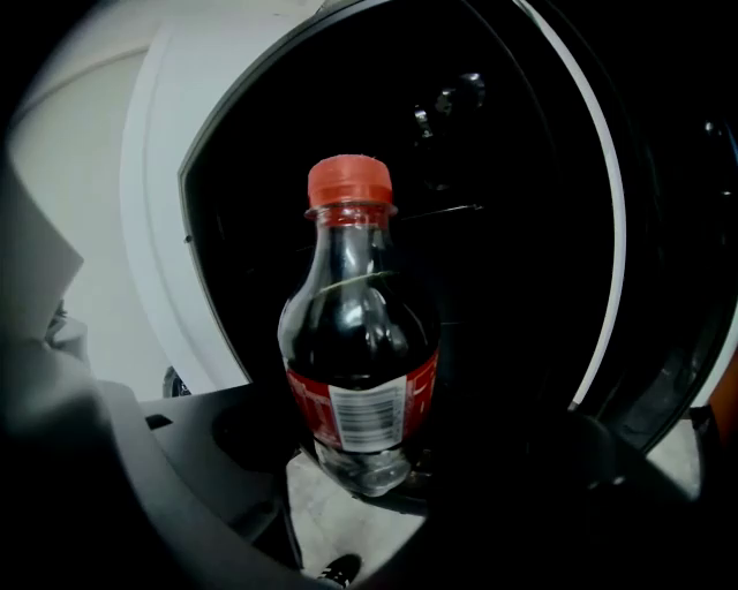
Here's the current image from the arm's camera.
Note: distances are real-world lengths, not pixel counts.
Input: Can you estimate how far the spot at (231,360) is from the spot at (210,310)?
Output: 8.2 centimeters
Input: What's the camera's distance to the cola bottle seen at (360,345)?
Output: 4.7 centimeters
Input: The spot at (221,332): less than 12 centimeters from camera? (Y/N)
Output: N
